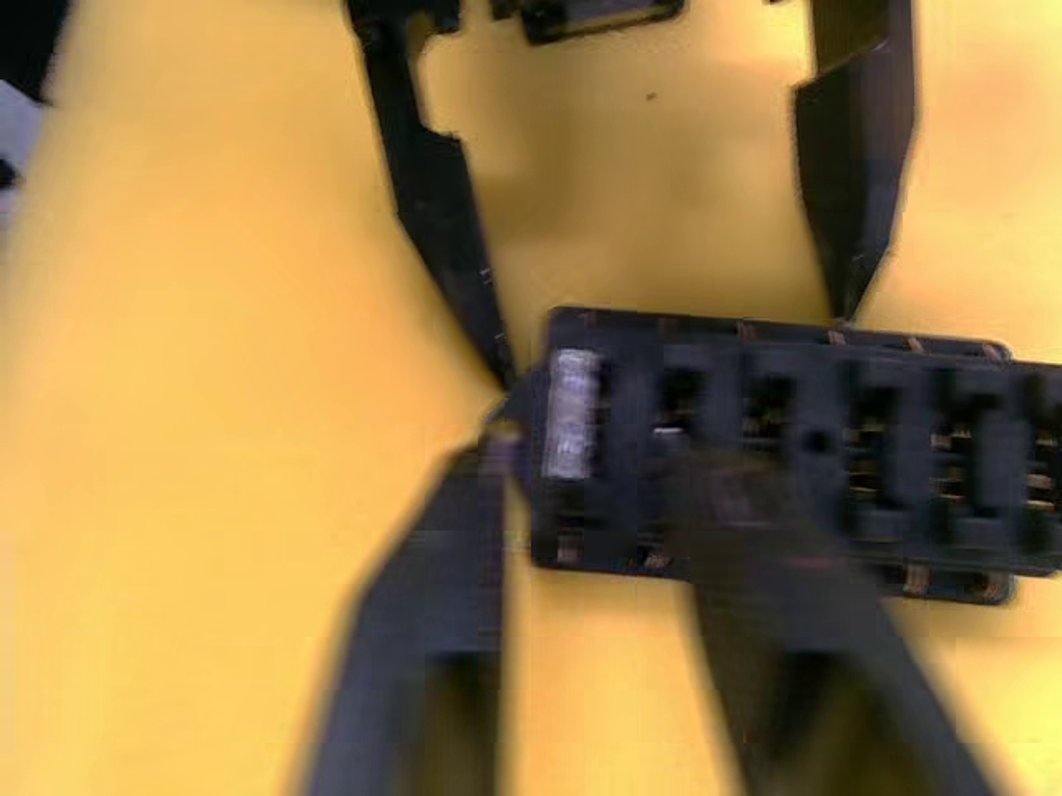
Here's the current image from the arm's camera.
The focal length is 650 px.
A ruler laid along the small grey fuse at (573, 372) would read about 2.4 cm.
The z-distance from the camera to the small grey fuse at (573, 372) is 12.1 cm.
